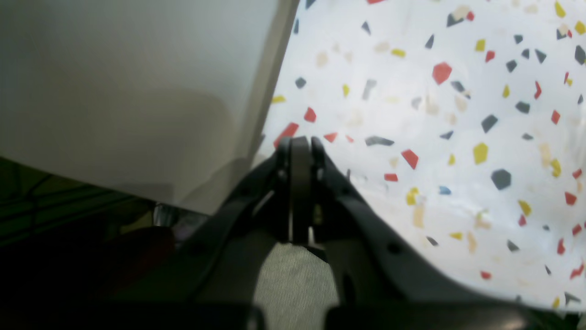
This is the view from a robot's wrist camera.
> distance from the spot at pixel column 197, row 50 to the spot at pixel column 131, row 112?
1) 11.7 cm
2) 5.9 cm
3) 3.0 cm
2
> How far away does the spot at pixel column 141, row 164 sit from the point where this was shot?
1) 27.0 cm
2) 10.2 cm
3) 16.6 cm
3
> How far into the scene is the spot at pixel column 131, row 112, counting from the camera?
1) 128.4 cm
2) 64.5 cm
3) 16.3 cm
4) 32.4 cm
3
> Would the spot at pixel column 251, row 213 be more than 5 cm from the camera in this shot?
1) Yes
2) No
1
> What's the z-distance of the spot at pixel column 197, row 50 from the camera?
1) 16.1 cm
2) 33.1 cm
1
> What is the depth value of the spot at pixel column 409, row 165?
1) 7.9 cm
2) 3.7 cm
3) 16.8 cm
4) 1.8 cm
3
